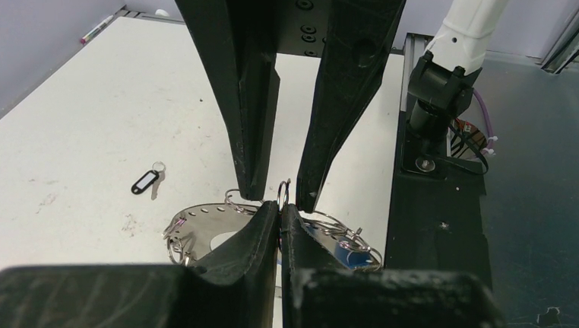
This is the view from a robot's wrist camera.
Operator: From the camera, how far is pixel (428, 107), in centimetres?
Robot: It's roughly 50.3 cm from the lens.
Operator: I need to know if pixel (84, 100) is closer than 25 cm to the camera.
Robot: nope
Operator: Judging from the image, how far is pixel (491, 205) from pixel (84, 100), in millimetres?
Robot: They're about 729 mm apart.
